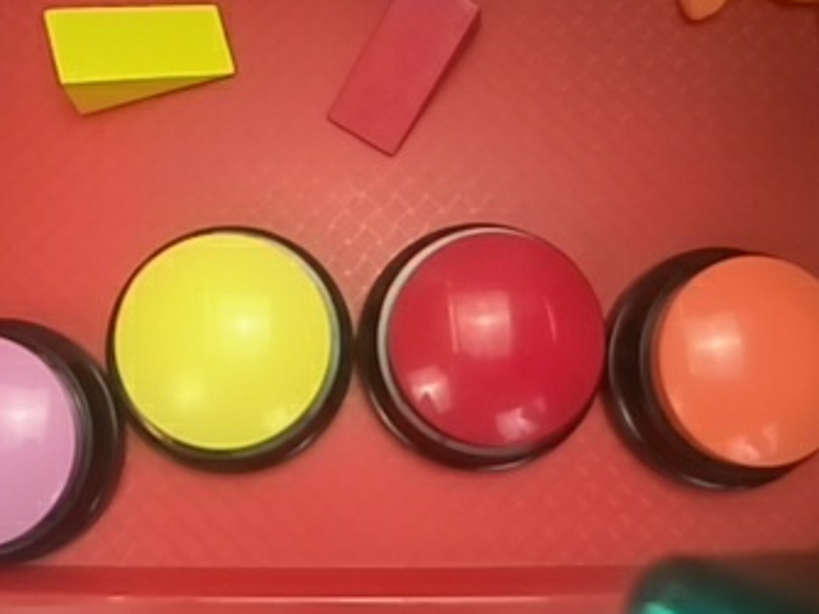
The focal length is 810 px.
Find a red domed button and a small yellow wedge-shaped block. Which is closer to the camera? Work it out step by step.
Red domed button: at (492, 341), depth ≈ 26.0 cm
Small yellow wedge-shaped block: at (143, 50), depth ≈ 28.8 cm
Comparison: 26.0 < 28.8
Closer: red domed button
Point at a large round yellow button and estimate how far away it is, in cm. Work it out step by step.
Location: (226, 341)
Edges: (108, 349), (348, 349)
Apparent span = 348 - 108 = 240 px
Physical span ≈ 7.9 cm
Depth = focal length × physical span / apparent span = 810 × 7.9 / 240 = 26.7 cm
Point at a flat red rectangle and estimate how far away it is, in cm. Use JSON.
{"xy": [404, 59], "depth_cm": 29.2}
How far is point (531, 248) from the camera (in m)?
0.267
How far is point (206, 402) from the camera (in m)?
0.259
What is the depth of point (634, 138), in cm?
30.5
